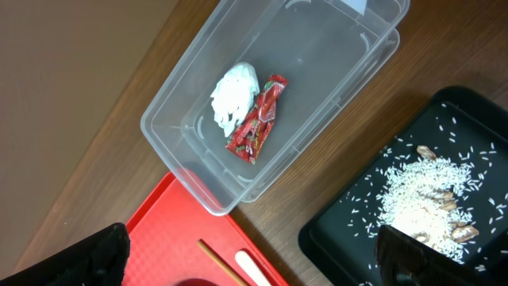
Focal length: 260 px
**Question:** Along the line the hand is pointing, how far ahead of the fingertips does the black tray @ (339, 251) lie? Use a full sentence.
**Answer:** The gripper's remaining advance to be level with the black tray @ (339, 251) is 18.9 centimetres.

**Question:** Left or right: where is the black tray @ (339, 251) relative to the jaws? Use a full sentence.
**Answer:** In this image, the black tray @ (339, 251) sits on the gripper's right.

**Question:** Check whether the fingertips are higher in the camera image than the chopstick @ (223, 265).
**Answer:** Yes.

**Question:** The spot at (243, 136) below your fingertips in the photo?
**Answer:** No.

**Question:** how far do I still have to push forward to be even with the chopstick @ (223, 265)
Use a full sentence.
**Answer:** Looking down the gripper's axis, the fingertips are behind the chopstick @ (223, 265) by 22.3 centimetres.

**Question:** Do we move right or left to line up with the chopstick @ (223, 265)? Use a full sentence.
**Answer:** Aligning the TCP with the chopstick @ (223, 265) requires a shift to the left.

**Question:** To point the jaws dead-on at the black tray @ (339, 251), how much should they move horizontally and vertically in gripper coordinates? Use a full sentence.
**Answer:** The in-plane displacement from the gripper axis to the black tray @ (339, 251) amounts to 12.0 centimetres right and 21.3 centimetres down.

